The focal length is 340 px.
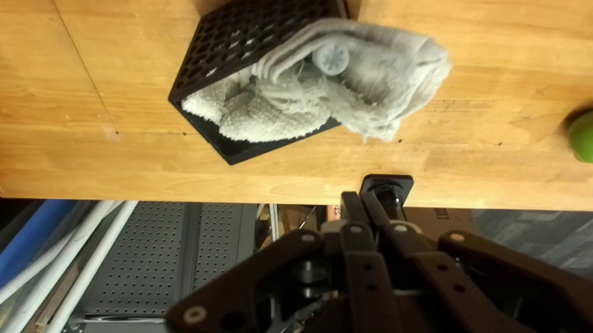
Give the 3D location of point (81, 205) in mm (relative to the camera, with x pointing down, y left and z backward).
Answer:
(145, 799, -1273)

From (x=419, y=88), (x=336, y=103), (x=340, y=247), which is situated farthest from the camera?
(x=336, y=103)

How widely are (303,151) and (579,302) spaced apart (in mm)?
400

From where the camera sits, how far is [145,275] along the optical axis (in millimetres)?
1071

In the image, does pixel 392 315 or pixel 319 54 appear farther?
pixel 319 54

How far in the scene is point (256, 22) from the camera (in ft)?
0.863

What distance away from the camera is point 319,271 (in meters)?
0.121

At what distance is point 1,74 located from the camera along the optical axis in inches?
15.23

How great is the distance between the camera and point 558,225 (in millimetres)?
2034

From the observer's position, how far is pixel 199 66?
0.260 metres

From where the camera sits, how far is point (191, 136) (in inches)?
18.07

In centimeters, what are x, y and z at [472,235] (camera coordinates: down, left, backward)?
(2.4, -6.2, -12.0)

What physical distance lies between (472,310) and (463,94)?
0.387 meters

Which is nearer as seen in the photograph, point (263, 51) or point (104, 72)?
point (263, 51)

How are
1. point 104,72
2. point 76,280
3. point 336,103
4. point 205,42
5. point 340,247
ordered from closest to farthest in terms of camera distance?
point 340,247, point 336,103, point 205,42, point 104,72, point 76,280

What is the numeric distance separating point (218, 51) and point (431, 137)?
317 mm

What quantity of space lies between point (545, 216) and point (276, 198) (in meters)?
2.039

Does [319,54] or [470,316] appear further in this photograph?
[319,54]

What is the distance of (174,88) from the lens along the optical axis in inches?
10.04

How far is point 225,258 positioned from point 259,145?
961 millimetres

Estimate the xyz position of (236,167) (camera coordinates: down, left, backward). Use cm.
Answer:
(0.2, 8.8, -50.5)

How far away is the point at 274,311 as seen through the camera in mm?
108

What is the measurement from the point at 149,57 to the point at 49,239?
1.154 m
